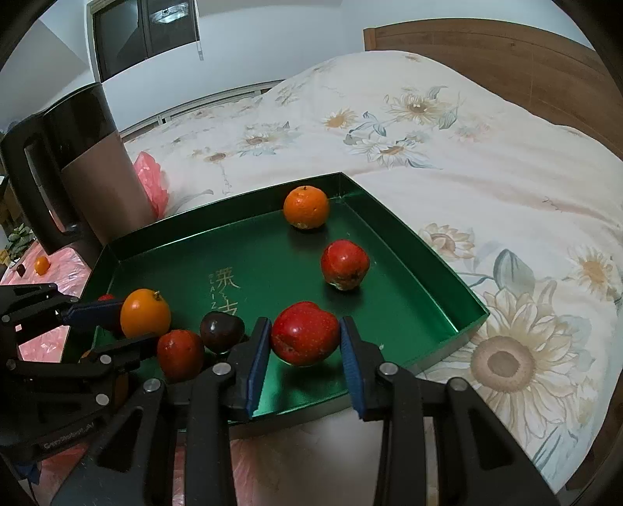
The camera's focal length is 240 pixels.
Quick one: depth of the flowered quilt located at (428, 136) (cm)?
36.7 cm.

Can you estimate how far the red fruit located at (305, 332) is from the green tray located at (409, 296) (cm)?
10.1 cm.

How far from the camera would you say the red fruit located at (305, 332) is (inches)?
4.0 in.

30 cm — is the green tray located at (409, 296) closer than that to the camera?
Yep.

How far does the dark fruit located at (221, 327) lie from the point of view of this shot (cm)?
13.4 cm.

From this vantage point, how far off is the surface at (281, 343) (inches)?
4.1 in.

